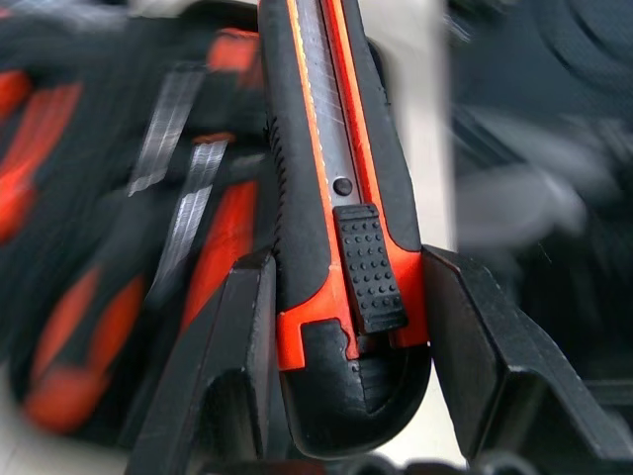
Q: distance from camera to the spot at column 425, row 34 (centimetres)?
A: The camera is 31.0 centimetres from the spot at column 425, row 34.
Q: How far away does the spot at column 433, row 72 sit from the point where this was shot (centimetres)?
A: Close to 29.0 centimetres.
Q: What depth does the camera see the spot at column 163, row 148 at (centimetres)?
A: Approximately 19.0 centimetres.
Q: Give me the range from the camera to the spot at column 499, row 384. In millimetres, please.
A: Depth: 61 millimetres.
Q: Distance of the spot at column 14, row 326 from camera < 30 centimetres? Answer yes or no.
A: Yes.
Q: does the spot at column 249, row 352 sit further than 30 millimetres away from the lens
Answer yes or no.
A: Yes.
